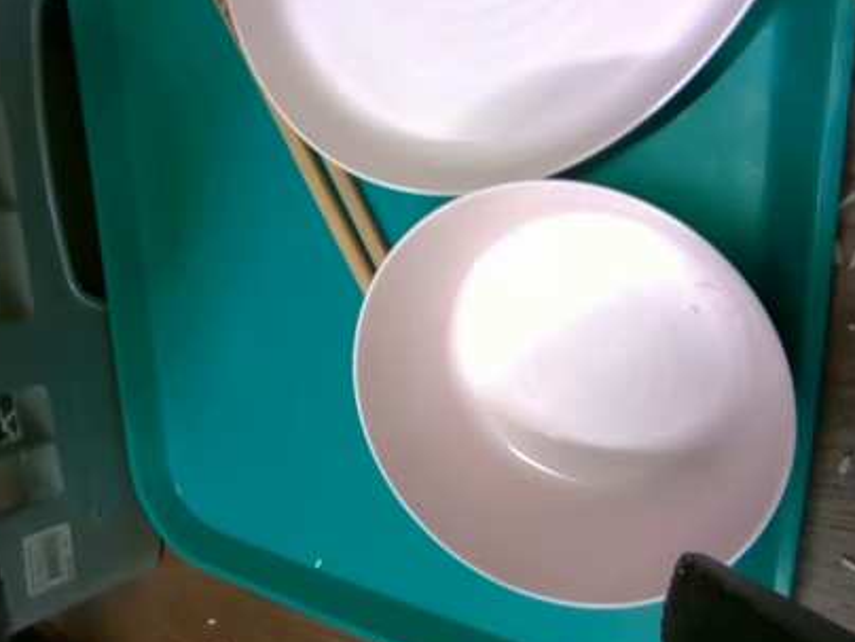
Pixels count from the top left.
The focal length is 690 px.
1. Please check if the bowl located at <572, 369>'s width goes beyond 30 cm. Write 1 for yes and 0 for no.
0
